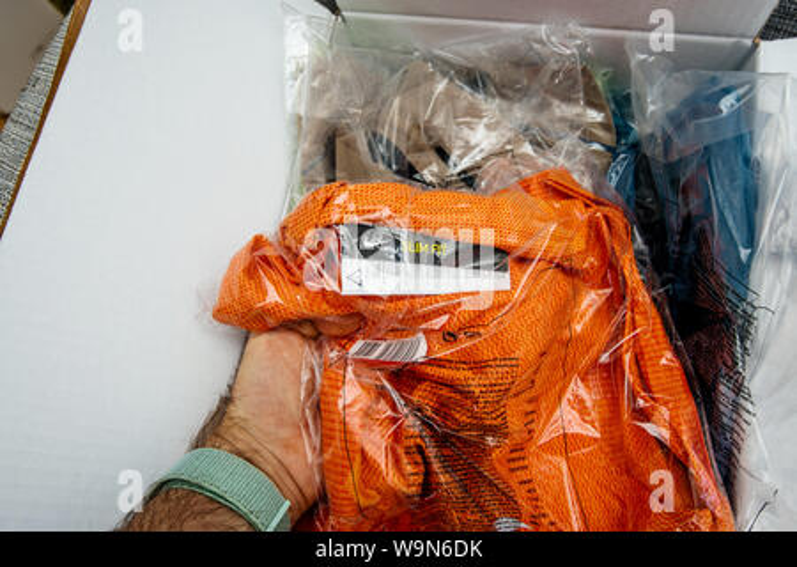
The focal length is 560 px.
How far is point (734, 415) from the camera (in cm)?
34.6
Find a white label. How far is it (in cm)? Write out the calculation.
Location: (415, 264)
Edges: (340, 257), (509, 271)
Apparent size = sqrt((509 - 340)^2 + (271 - 257)^2) = 170 px
Physical size ≈ 9.4 cm
Depth = focal length * physical size / apparent size = 560 * 9.4 / 170 = 31.0 cm
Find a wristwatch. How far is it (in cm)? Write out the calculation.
Location: (231, 488)
Edges: (177, 463), (289, 516)
Apparent size = sqrt((289 - 177)^2 + (516 - 463)^2) = 124 px
Physical size ≈ 7.0 cm
Depth = focal length * physical size / apparent size = 560 * 7.0 / 124 = 31.6 cm
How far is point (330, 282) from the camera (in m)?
0.32
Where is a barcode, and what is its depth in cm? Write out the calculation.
Location: (390, 349)
Edges: (349, 351), (425, 348)
Apparent size = sqrt((425 - 349)^2 + (351 - 348)^2) = 76 px
Physical size ≈ 4.5 cm
Depth = focal length * physical size / apparent size = 560 * 4.5 / 76 = 33.2 cm
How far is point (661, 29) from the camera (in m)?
0.42
